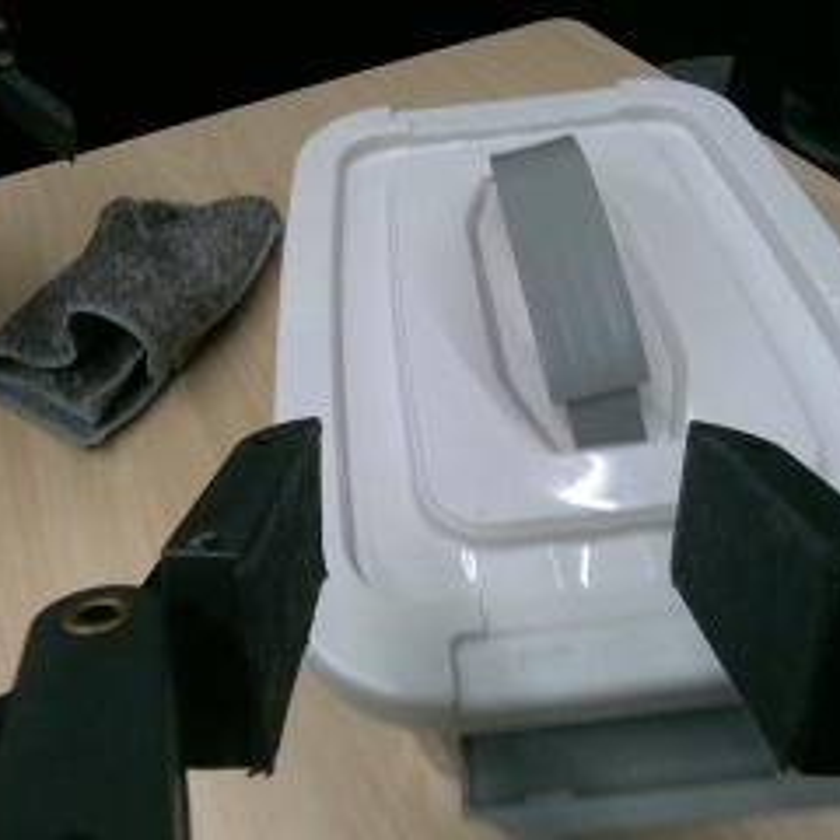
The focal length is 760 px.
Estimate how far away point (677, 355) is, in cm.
20.7
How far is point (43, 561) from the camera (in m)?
0.333
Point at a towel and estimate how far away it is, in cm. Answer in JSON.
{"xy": [89, 306], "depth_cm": 34.9}
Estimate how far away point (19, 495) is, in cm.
35.9
